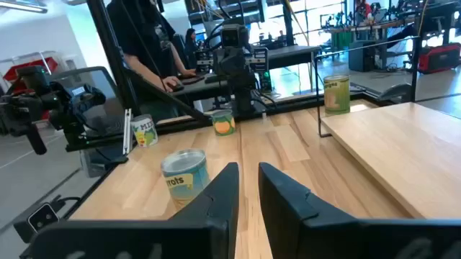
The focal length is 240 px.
What distance is the can at <184, 170> from the camera at?
A: 0.035 m
B: 0.328 m
C: 0.074 m
D: 0.156 m
B

Which way is the can at <184, 170>, left or right of the gripper jaws?
A: right
B: left
B

